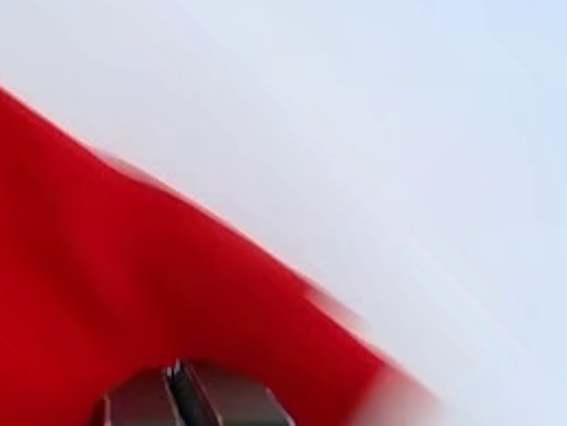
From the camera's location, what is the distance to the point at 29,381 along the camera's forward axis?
0.092m

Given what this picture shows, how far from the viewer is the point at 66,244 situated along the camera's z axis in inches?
4.10

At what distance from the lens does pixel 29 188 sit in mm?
108

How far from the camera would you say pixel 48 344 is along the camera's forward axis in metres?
0.096

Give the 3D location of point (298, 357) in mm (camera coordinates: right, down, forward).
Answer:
(2, 17, 100)

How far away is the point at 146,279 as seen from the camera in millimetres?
104

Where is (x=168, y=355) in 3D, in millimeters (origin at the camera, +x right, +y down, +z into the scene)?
(-13, 17, 98)

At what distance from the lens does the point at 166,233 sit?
0.108 meters

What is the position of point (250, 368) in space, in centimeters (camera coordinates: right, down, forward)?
(-0.4, 1.8, 9.8)

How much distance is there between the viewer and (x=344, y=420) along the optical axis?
95 mm

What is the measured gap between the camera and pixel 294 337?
102 millimetres

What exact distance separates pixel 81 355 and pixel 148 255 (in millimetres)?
16

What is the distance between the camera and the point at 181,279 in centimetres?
10.5
